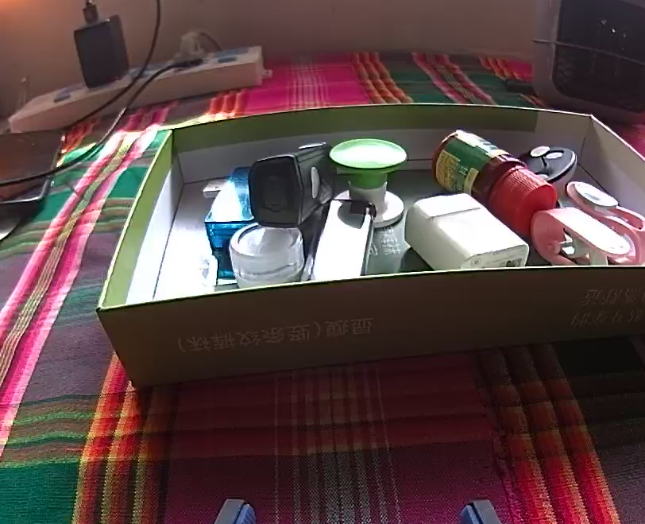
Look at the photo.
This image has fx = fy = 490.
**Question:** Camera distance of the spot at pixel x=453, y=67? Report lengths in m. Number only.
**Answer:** 0.478

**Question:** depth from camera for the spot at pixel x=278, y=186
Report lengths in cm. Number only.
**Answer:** 17.6

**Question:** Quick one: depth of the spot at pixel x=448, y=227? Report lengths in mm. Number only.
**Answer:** 181

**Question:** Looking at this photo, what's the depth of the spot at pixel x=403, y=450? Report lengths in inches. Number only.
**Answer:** 5.2

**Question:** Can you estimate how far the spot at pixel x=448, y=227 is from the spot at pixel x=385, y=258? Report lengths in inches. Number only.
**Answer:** 1.2

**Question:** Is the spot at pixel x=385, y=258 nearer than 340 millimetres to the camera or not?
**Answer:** yes

